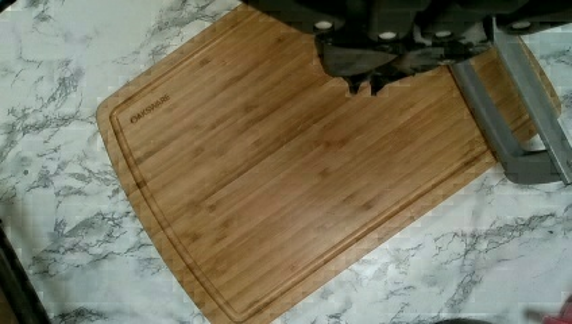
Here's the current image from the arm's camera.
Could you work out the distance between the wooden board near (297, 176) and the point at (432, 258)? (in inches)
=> 6.2 inches
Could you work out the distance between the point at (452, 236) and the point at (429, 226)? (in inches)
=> 0.9 inches
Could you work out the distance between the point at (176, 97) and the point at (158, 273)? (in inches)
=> 7.3 inches
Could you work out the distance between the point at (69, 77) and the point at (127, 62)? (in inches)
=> 2.8 inches
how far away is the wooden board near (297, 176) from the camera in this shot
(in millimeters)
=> 424 millimeters
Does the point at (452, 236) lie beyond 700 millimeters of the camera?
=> nope
